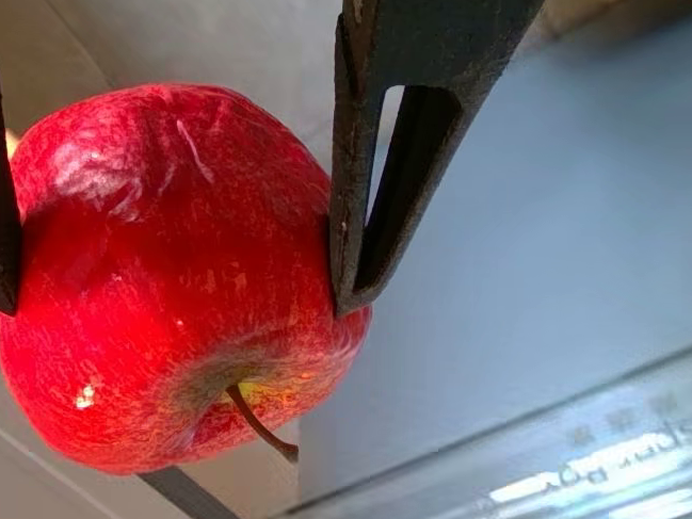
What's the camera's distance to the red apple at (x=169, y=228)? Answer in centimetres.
9.8
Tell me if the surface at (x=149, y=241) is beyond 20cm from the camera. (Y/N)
N
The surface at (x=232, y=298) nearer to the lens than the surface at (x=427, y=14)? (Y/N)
N
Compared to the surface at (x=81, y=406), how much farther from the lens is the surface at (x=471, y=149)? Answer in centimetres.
85.6
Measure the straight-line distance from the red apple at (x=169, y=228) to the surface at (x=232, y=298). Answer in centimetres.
1.4
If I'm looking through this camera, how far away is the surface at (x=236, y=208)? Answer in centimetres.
10.4
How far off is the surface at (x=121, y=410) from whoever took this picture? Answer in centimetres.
10.4
